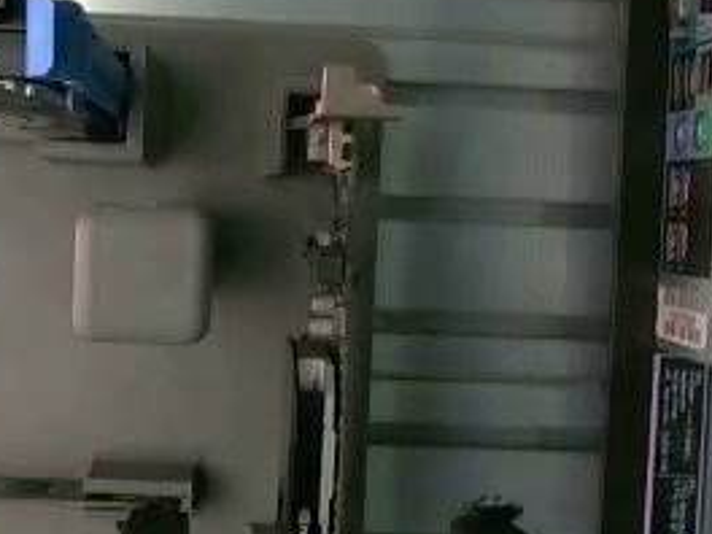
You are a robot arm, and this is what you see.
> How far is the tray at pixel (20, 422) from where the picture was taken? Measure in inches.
Roughly 14.1 inches.
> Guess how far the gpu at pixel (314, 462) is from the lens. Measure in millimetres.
Roughly 293 millimetres.
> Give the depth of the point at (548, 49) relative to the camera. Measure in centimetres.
Roughly 37.4 centimetres.
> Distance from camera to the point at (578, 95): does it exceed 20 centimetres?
Yes.
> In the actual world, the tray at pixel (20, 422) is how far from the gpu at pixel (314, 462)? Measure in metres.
Roughly 0.122 metres.
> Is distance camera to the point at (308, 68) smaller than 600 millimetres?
Yes.
